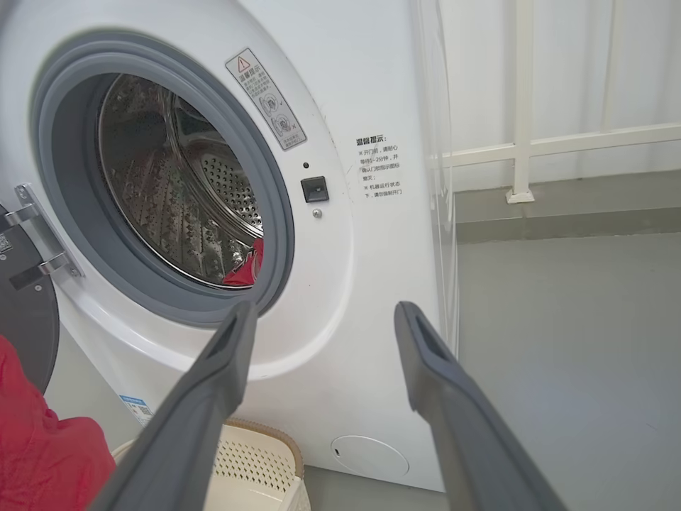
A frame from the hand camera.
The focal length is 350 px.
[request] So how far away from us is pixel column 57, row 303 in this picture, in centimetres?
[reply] 45.5 cm
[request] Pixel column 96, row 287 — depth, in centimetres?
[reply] 47.3 cm
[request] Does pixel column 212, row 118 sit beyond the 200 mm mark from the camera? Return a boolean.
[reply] true
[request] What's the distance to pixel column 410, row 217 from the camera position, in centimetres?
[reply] 27.0 cm
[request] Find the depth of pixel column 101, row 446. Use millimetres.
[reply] 296 mm
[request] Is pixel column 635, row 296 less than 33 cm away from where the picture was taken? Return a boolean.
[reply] false
